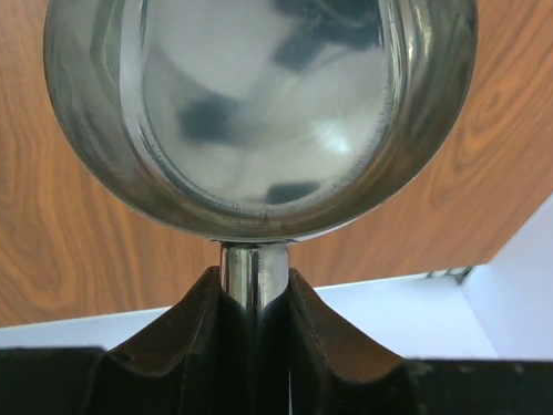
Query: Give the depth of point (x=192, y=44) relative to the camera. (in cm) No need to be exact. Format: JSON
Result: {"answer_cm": 12}
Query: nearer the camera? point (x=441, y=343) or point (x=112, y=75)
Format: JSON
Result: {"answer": "point (x=112, y=75)"}
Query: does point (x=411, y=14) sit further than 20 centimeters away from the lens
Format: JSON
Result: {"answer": false}
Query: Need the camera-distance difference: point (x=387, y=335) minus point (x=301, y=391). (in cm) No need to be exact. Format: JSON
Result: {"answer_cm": 48}
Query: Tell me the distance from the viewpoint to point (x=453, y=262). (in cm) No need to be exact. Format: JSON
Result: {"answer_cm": 56}
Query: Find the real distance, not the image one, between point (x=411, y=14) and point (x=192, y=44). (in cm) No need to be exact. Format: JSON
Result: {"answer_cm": 6}
